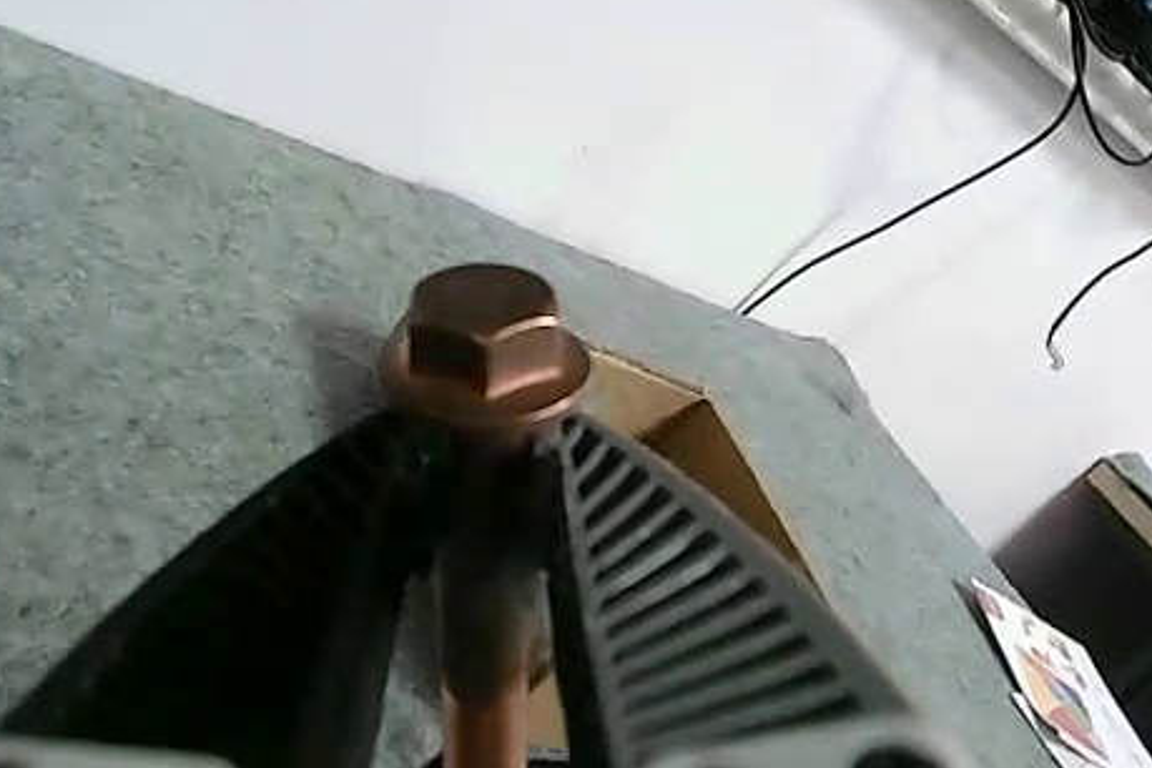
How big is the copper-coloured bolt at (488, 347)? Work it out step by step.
Actual size: about 2.1 cm
Opposite edges: (404, 316), (583, 383)
Size in the image = sqrt((583 - 404)^2 + (383 - 316)^2) = 191 px
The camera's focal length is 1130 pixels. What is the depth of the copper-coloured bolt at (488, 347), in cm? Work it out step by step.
Depth = focal length * actual size / size in the image = 1130 * 2.1 / 191 = 12.4 cm
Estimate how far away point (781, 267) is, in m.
0.798
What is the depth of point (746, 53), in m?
0.650
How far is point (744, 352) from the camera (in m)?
0.733
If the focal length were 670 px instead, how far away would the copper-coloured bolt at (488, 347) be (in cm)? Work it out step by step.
Depth = focal length * actual size / size in the image = 670 * 2.1 / 191 = 7.4 cm
